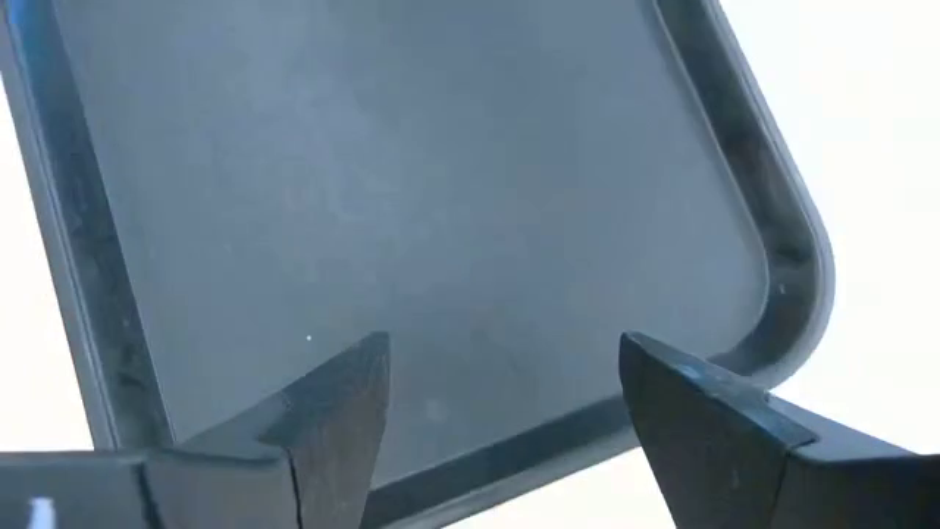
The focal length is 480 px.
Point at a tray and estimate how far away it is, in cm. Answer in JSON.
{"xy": [481, 177], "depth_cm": 24.9}
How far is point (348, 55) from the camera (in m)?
0.254
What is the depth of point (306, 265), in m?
0.236
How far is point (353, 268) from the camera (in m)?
0.237
